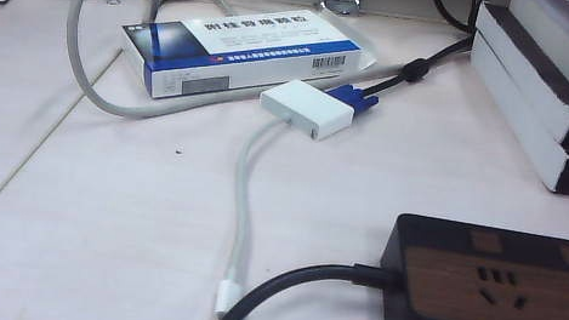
**Question:** Compute the real length of the white adapter at column 295, row 102. Give it in inches. Answer in a sentence.
**Answer:** It comes to about 2.4 inches.

